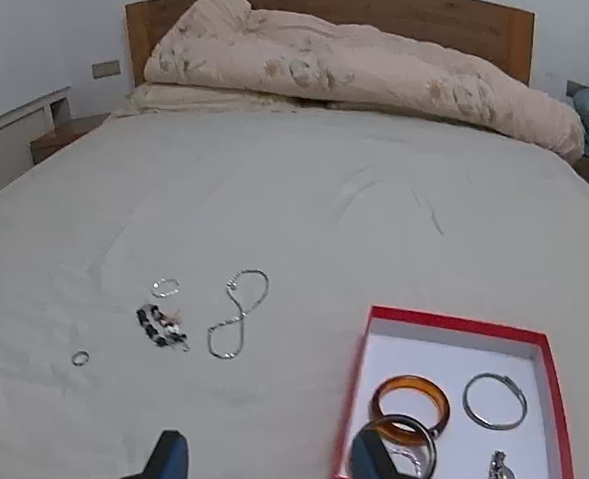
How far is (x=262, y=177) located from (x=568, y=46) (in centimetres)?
160.6

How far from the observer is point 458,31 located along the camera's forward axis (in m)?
1.494

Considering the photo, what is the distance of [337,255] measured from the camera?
568 millimetres

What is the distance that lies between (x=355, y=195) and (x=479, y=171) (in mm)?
374

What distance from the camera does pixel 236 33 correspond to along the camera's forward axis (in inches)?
59.31

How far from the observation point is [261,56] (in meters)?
1.375

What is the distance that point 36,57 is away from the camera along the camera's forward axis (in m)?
1.589

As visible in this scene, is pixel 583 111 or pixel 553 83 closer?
pixel 583 111

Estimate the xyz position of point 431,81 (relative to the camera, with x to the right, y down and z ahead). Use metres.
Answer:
(0.438, -0.527, 1.250)

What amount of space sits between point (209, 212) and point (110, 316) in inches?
11.09

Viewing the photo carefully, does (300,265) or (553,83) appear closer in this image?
(300,265)

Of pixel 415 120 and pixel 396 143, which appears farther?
pixel 415 120

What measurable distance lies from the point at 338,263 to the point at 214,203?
10.88 inches

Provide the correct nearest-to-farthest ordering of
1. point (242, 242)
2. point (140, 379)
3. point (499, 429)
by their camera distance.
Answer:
point (499, 429)
point (140, 379)
point (242, 242)

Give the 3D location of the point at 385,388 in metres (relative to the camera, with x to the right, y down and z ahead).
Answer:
(0.083, 0.131, 0.355)

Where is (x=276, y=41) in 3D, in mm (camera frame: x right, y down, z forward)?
(-57, -750, 1454)

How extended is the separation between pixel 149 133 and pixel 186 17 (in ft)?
2.062

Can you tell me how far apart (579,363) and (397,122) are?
100.4cm

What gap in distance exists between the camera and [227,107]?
1.401 m

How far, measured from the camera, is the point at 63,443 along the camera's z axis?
0.304 meters

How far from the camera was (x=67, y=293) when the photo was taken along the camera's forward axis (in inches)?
19.83

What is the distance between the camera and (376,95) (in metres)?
1.290

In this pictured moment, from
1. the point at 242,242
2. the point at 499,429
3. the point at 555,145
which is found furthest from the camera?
the point at 555,145
